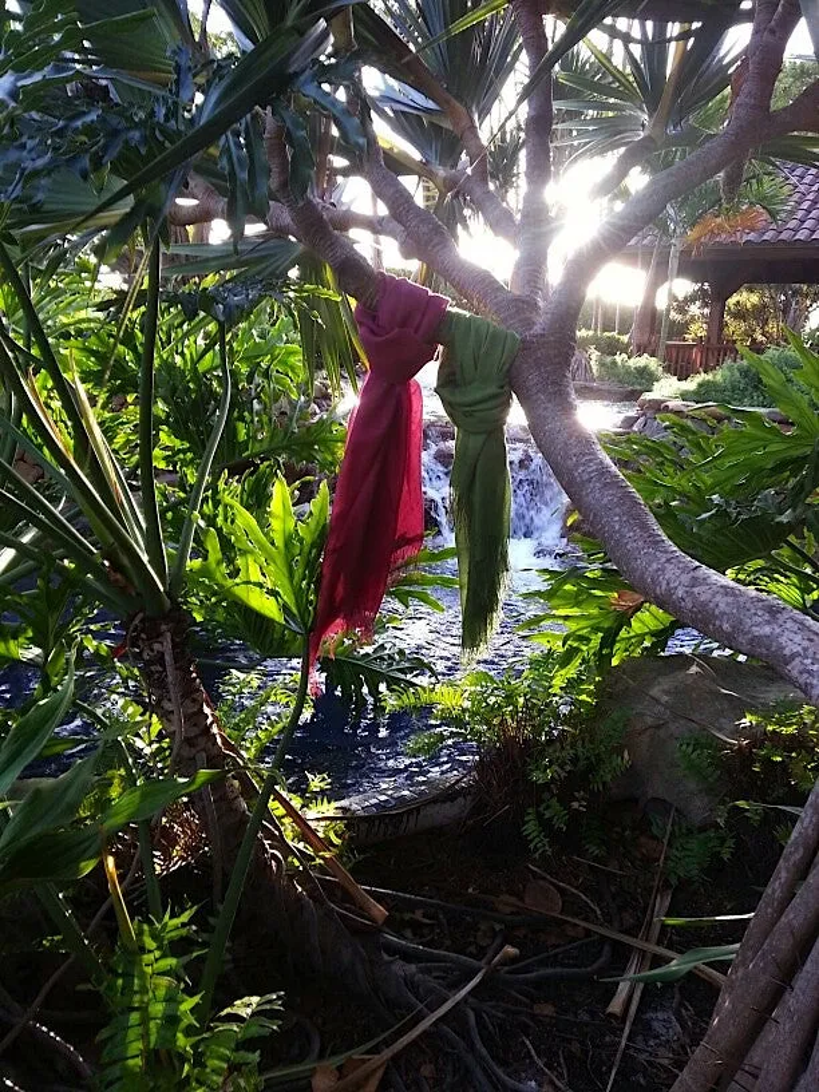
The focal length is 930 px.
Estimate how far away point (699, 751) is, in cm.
251.7
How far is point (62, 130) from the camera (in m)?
1.293
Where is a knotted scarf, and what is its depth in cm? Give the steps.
Position in the image: (380, 462)
Edge pixels: (313, 663), (410, 283)
Apparent span = sqrt((410 - 313)^2 + (663 - 283)^2) = 392 px
Real span ≈ 80.2 cm
Distance from the camera = focal length * real span / apparent span = 930 * 80.2 / 392 = 190.3 cm
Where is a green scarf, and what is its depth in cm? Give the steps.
Position in the image: (478, 465)
Edge pixels: (473, 315), (481, 647)
Apparent span = sqrt((481 - 473)^2 + (647 - 315)^2) = 332 px
Real span ≈ 65.0 cm
Distance from the camera = focal length * real span / apparent span = 930 * 65.0 / 332 = 182.1 cm
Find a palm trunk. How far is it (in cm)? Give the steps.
Position in the image: (228, 826)
Edge pixels: (131, 629), (392, 1015)
Apparent span = sqrt((392 - 131)^2 + (1015 - 629)^2) = 466 px
Real span ≈ 98.8 cm
Distance from the camera = focal length * real span / apparent span = 930 * 98.8 / 466 = 197.2 cm
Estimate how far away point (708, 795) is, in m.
2.546
